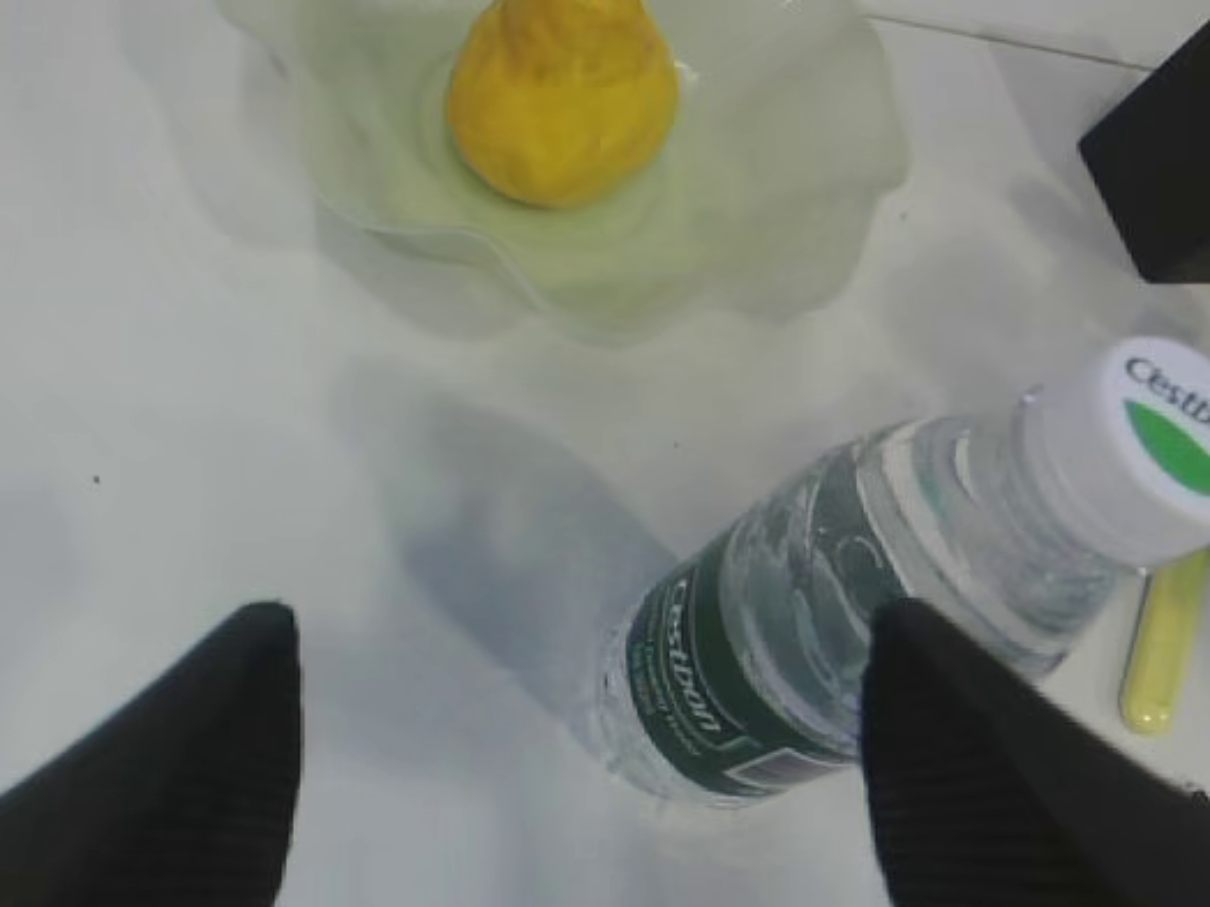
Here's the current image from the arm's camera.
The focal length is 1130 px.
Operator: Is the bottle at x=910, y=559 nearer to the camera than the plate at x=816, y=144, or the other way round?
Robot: the bottle
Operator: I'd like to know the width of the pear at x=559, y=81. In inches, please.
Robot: 2.8 inches
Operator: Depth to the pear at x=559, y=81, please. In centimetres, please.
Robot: 32.9 centimetres
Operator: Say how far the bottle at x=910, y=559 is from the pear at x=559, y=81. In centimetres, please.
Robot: 18.7 centimetres
